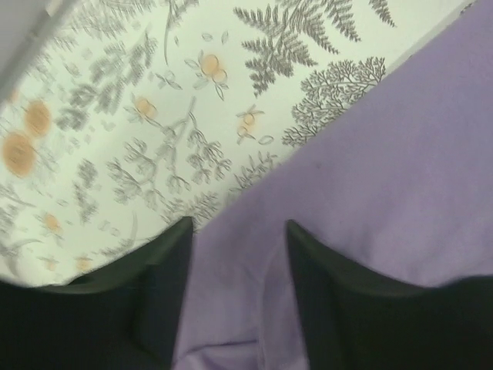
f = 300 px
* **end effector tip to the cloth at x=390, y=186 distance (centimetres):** 9.3
